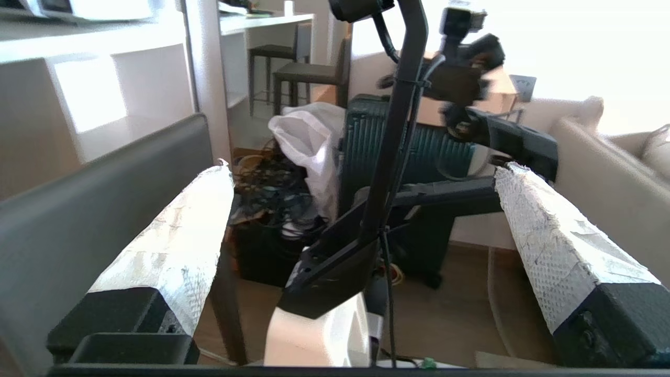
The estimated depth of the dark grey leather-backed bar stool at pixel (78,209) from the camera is 351 mm.
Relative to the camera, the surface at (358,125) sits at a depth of 1134 mm.
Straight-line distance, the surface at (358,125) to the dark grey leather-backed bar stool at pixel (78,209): 890 mm.
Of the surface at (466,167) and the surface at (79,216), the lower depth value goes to the surface at (79,216).
